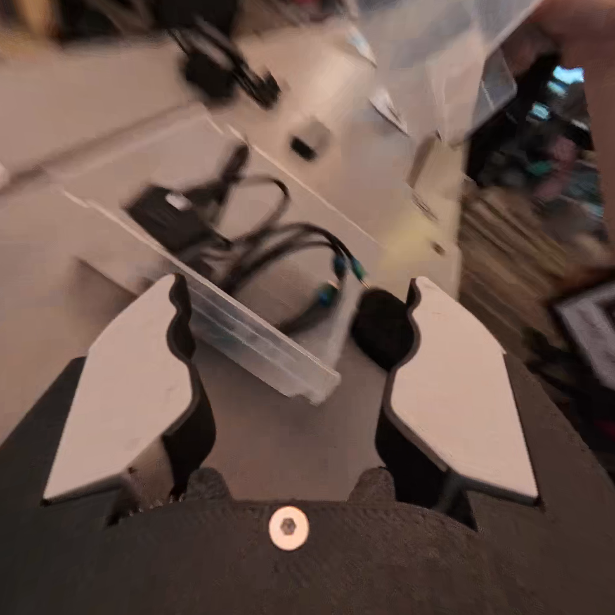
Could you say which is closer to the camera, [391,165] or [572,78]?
[391,165]

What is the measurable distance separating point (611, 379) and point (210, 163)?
90.3 cm

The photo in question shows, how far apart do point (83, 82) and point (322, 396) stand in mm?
531

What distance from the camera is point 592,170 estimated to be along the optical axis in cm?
375.5

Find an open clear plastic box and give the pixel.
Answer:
[259, 342]

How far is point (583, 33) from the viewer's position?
0.930 ft

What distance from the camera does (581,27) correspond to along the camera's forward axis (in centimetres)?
28.1

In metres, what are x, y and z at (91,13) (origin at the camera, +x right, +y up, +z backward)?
(-1.066, 1.449, -1.559)

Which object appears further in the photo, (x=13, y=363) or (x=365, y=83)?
(x=365, y=83)

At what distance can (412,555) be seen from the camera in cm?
4.9

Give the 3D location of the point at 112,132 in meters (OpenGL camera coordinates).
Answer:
(-0.259, 0.233, -0.427)

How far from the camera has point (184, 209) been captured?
0.28m

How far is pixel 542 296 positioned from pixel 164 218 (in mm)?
3296

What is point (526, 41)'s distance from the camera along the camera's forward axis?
0.31 meters

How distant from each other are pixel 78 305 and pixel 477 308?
7.457 ft

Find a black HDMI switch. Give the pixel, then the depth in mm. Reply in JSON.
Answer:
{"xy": [164, 213], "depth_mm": 274}

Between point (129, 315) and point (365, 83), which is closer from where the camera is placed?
point (129, 315)

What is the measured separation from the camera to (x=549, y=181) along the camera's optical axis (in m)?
3.99

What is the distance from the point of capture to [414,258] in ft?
2.17
